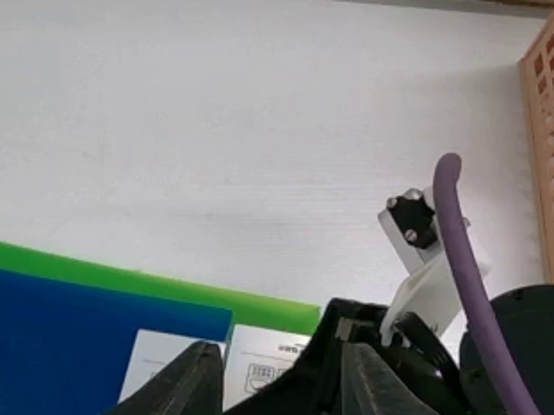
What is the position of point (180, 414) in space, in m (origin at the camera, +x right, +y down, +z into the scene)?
(-0.014, 0.030, 0.101)

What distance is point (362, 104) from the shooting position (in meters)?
0.58

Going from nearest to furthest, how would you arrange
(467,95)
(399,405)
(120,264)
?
(399,405)
(120,264)
(467,95)

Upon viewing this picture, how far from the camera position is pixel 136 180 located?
49.9 centimetres

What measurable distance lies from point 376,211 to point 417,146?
7.7cm

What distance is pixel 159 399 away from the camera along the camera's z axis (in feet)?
0.34

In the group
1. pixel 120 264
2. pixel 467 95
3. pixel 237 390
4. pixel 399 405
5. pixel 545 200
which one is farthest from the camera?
pixel 467 95

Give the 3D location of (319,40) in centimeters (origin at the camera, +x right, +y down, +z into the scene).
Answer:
(3.7, -14.2, 61.4)

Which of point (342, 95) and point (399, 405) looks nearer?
point (399, 405)

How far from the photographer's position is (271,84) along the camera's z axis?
1.882 ft

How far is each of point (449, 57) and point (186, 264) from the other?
0.32 metres

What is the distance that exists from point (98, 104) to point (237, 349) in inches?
8.66

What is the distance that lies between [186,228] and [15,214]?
112 mm

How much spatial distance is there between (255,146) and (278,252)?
9.2cm

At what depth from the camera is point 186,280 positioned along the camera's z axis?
0.46 meters

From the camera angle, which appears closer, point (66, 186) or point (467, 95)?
point (66, 186)

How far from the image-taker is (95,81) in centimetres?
54.4

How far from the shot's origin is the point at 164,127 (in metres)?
0.53

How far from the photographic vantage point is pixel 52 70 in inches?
21.39

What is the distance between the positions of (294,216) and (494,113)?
8.56 inches

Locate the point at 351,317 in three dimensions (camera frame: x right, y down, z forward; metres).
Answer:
(0.034, 0.050, 0.310)

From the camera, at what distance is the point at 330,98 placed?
576 millimetres

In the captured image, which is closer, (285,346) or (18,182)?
(285,346)
